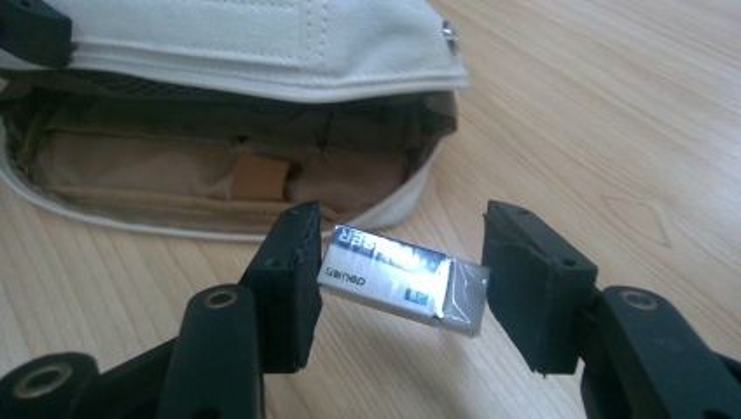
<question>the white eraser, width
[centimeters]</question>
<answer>For the white eraser, the width is 1.5 cm.</answer>
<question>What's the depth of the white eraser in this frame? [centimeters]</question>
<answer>Measured from the camera, the white eraser is 8.1 cm away.</answer>
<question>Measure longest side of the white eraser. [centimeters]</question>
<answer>Measured along its longest side, the white eraser is about 3.6 cm.</answer>
